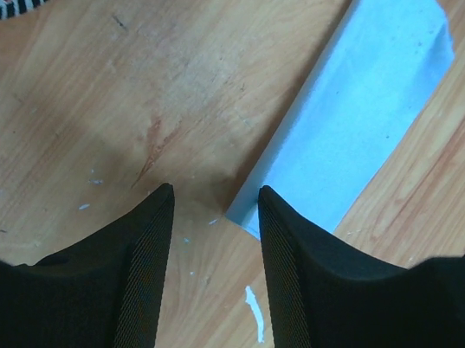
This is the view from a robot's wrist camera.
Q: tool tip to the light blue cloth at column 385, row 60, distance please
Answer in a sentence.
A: The gap between the jaw tips and the light blue cloth is about 0.106 m.
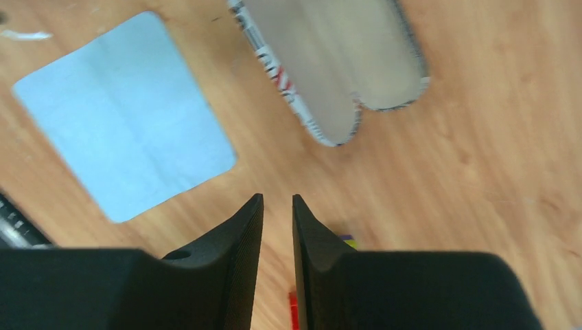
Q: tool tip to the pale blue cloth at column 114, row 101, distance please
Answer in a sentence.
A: The gap between the jaw tips and the pale blue cloth is about 0.185 m.
